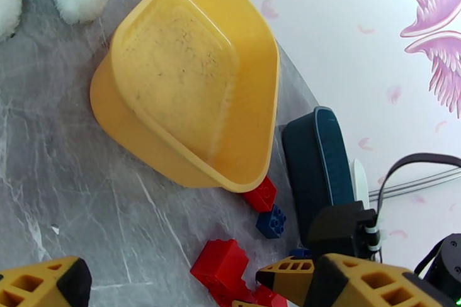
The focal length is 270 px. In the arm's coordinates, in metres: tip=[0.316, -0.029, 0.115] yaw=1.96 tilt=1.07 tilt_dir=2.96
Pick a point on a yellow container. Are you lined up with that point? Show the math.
Yellow container: pixel (183, 89)
Where the gripper would land if lowered vertically: (94, 250)
Error right in the image ≈ 0.074 m
Error up in the image ≈ 0.157 m
Image right, in the arm's axes = (cos(yaw), sin(yaw)) = (cos(1.96), sin(1.96)) = (-0.379, 0.925)
Image up, in the arm's axes = (-sin(yaw), cos(yaw)) = (-0.925, -0.379)
Move = error right × image right + error up × image up = 0.074 × (-0.379, 0.925) + 0.157 × (-0.925, -0.379) = (-0.173, 0.009) m
New position = tip + move = (0.316, -0.029) + (-0.173, 0.009) = (0.143, -0.020) m
Distance to move = √((-0.173)² + 0.009²) = 0.173 m
Lined up (within 0.02 m)? 0.173 ≥ 0.02, so no
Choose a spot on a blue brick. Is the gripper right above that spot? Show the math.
Blue brick: pixel (269, 223)
Where the gripper would land if lowered vertically: (94, 250)
Error right in the image ≈ 0.199 m
Error up in the image ≈ 0.029 m
Image right, in the arm's axes = (cos(yaw), sin(yaw)) = (cos(1.96), sin(1.96)) = (-0.379, 0.925)
Image up, in the arm's axes = (-sin(yaw), cos(yaw)) = (-0.925, -0.379)
Move = error right × image right + error up × image up = 0.199 × (-0.379, 0.925) + 0.029 × (-0.925, -0.379) = (-0.102, 0.173) m
New position = tip + move = (0.316, -0.029) + (-0.102, 0.173) = (0.214, 0.144) m
Distance to move = √((-0.102)² + 0.173²) = 0.201 m
Lined up (within 0.02 m)? 0.201 ≥ 0.02, so no
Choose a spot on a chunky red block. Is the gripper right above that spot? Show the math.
Chunky red block: pixel (261, 198)
Where the gripper would land if lowered vertically: (94, 250)
Error right in the image ≈ 0.173 m
Error up in the image ≈ 0.056 m
Image right, in the arm's axes = (cos(yaw), sin(yaw)) = (cos(1.96), sin(1.96)) = (-0.379, 0.925)
Image up, in the arm's axes = (-sin(yaw), cos(yaw)) = (-0.925, -0.379)
Move = error right × image right + error up × image up = 0.173 × (-0.379, 0.925) + 0.056 × (-0.925, -0.379) = (-0.117, 0.139) m
New position = tip + move = (0.316, -0.029) + (-0.117, 0.139) = (0.199, 0.110) m
Distance to move = √((-0.117)² + 0.139²) = 0.182 m
Lined up (within 0.02 m)? 0.182 ≥ 0.02, so no
